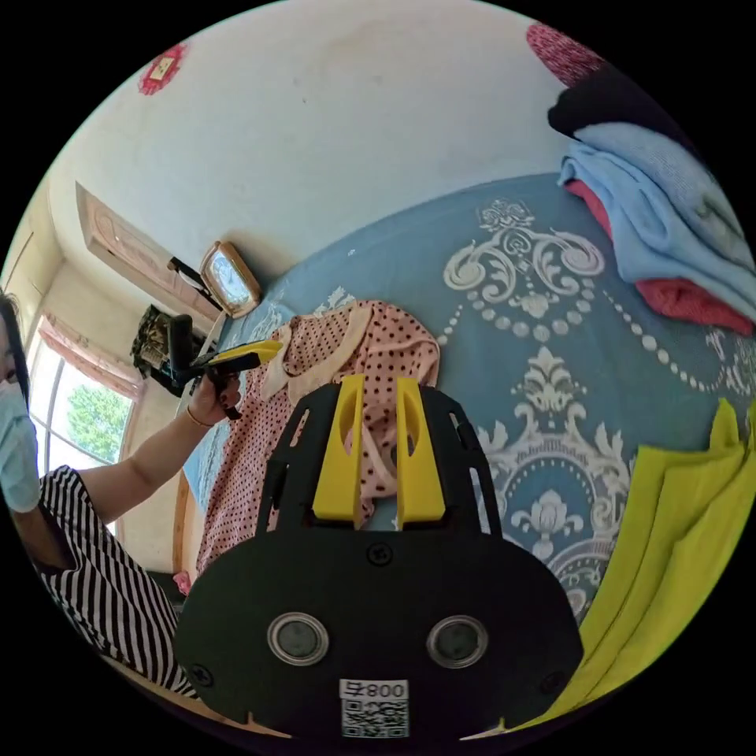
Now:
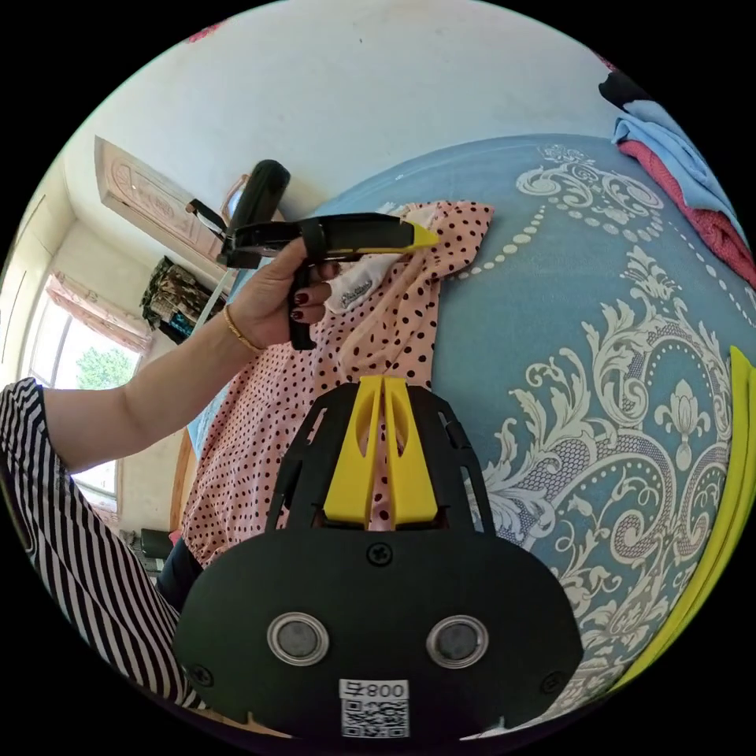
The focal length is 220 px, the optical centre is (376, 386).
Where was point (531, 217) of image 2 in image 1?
[446, 323]
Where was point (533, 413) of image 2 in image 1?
hidden
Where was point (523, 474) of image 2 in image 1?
hidden
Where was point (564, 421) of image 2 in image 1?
hidden
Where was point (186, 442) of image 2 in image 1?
[183, 486]
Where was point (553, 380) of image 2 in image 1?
hidden
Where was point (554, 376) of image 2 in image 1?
hidden
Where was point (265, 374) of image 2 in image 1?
[252, 452]
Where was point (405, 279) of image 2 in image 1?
hidden
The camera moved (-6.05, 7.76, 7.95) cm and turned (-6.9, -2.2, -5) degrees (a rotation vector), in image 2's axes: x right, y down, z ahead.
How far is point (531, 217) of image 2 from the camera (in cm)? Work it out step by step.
Match in image 1: (446, 323)
Lens distortion: too large to triangulate
Estimated depth ~ 15.3 cm
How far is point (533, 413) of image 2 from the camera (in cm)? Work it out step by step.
Match in image 1: hidden, so can't triangulate
Estimated depth ~ 11.2 cm
